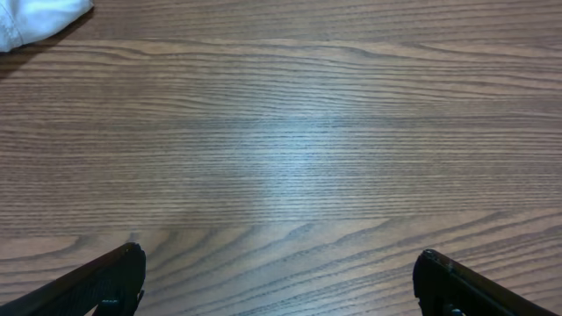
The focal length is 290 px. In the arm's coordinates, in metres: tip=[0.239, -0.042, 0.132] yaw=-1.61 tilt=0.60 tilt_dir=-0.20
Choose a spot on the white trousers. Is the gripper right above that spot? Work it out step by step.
White trousers: pixel (35, 18)
Going straight down, the gripper lands at: (260, 223)
Error right in the image ≈ -0.172 m
Error up in the image ≈ 0.149 m
Image right, in the arm's axes = (cos(yaw), sin(yaw)) = (cos(-1.61), sin(-1.61)) = (-0.039, -0.999)
Image up, in the arm's axes = (-sin(yaw), cos(yaw)) = (0.999, -0.039)
Move = error right × image right + error up × image up = -0.172 × (-0.039, -0.999) + 0.149 × (0.999, -0.039) = (0.156, 0.166) m
Goal = tip + move = (0.239, -0.042) + (0.156, 0.166) = (0.395, 0.124) m
Distance to move = √(0.156² + 0.166²) = 0.228 m
Lined up (within 0.02 m)? 0.228 ≥ 0.02, so no
